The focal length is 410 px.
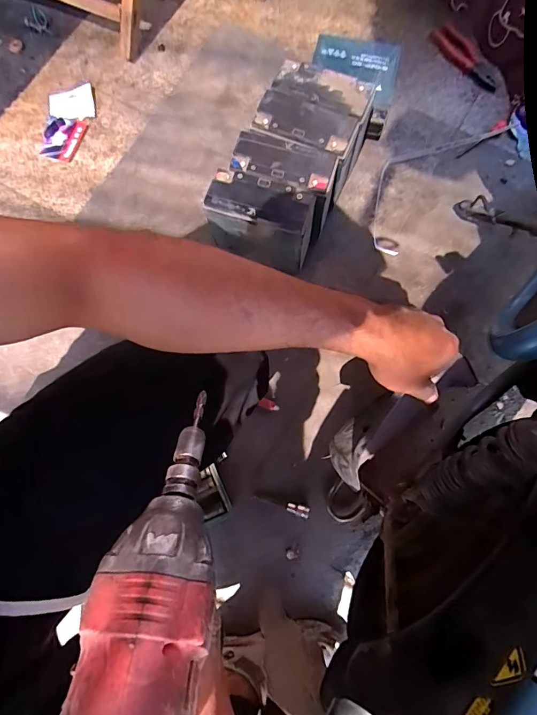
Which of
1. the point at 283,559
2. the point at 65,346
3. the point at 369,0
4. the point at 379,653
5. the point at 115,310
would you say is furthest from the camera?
the point at 369,0

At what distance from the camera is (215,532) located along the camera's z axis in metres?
0.707

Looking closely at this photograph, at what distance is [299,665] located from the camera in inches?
19.21

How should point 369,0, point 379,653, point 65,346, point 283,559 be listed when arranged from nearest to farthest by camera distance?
1. point 379,653
2. point 283,559
3. point 65,346
4. point 369,0

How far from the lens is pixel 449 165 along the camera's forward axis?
0.865 metres

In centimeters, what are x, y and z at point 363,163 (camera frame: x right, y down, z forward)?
(20.3, -41.3, 86.8)

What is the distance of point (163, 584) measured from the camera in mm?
191

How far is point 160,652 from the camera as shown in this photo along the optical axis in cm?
17.6

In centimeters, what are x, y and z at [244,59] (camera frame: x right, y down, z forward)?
(-5.6, -70.2, 96.0)

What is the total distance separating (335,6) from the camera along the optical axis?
0.988 meters

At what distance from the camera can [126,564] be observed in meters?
0.198

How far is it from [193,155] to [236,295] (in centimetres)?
69.6

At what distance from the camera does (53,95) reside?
35.93 inches

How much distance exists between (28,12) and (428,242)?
3.648ft

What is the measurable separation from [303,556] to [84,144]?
0.954 metres

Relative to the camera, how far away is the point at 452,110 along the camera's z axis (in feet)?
2.939

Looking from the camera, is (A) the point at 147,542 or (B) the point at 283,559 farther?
(B) the point at 283,559

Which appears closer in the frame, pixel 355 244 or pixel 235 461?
pixel 235 461

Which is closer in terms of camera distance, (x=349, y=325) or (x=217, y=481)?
(x=349, y=325)

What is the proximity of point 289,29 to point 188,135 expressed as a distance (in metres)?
0.383

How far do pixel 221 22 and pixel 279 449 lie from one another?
1.016m

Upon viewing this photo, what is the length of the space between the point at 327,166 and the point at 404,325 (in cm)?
42.5

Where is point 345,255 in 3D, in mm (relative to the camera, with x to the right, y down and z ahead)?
(159, -212, 845)
